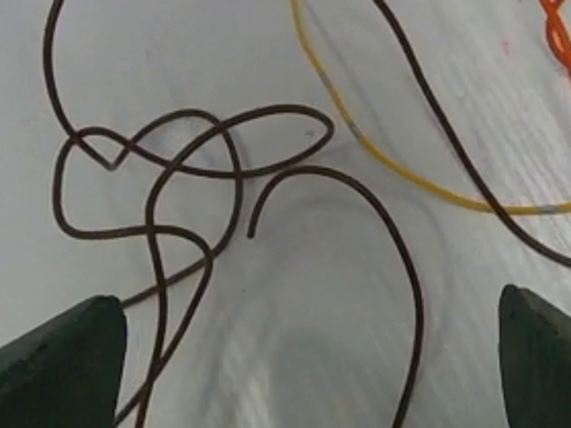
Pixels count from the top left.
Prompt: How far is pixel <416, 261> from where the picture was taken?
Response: 181 mm

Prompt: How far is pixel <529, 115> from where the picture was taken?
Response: 178 mm

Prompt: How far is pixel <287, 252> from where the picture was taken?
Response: 192 mm

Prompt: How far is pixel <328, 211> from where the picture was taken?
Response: 191 mm

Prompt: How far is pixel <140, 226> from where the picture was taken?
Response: 208 mm

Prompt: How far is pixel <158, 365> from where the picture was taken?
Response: 196 mm

